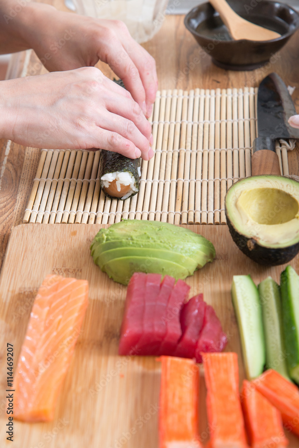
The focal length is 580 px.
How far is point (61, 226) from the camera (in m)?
0.517
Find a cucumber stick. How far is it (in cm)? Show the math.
Location: (249, 324)
Opposite edges: (242, 276), (256, 376)
Span in the image = sqrt((256 - 242)**2 + (376 - 276)**2) = 101 px
Physical span ~ 7.5 cm
Depth = focal length * physical span / span in the image = 580 * 7.5 / 101 = 43.1 cm
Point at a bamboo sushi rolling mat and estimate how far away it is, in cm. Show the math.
Location: (172, 170)
Opposite edges: (25, 215), (287, 143)
Span in the image = sqrt((287 - 25)**2 + (215 - 143)**2) = 272 px
Physical span ~ 26.8 cm
Depth = focal length * physical span / span in the image = 580 * 26.8 / 272 = 57.1 cm
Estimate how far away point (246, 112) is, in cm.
62.2
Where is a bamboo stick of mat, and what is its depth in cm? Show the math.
Location: (193, 158)
Opposite edges: (190, 223), (197, 88)
Span in the image = sqrt((197 - 190)**2 + (223 - 88)**2) = 135 px
Physical span ~ 13.3 cm
Depth = focal length * physical span / span in the image = 580 * 13.3 / 135 = 57.1 cm
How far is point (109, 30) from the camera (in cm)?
56.0
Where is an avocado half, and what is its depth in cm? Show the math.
Location: (149, 250)
Opposite edges: (90, 249), (214, 251)
Span in the image = sqrt((214 - 90)**2 + (251 - 249)**2) = 124 px
Physical span ~ 10.0 cm
Depth = focal length * physical span / span in the image = 580 * 10.0 / 124 = 46.8 cm
